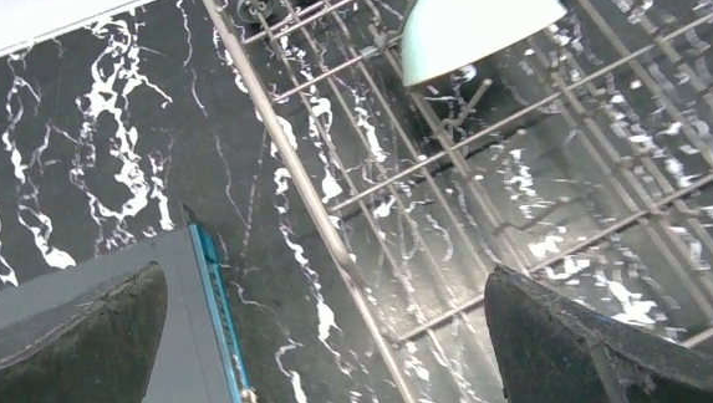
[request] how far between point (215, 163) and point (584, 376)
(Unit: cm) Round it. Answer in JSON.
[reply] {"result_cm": 42}
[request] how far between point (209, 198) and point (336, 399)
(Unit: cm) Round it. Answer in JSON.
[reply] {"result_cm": 20}
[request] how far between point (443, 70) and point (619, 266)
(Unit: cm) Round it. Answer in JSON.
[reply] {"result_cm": 20}
